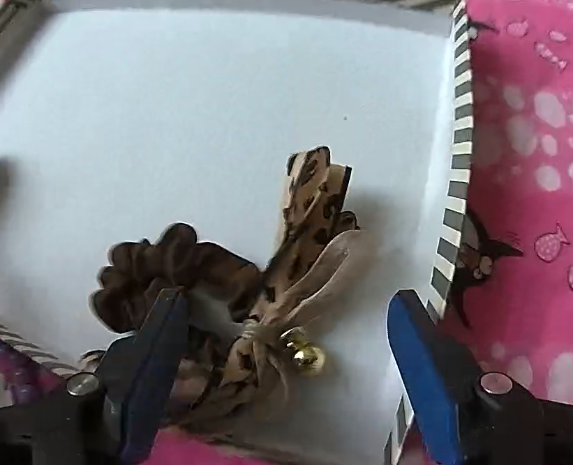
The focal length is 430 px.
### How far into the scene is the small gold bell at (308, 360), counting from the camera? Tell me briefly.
Estimated at 0.153 meters.

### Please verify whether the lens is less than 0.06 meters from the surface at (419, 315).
No.

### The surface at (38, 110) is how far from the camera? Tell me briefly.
About 0.238 meters.

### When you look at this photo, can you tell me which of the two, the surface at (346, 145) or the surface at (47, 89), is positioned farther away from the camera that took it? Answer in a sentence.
The surface at (47, 89) is more distant.

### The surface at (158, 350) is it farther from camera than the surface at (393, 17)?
No.

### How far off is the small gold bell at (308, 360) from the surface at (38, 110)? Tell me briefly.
About 0.226 meters.

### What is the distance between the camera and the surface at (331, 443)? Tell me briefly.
About 0.150 meters.

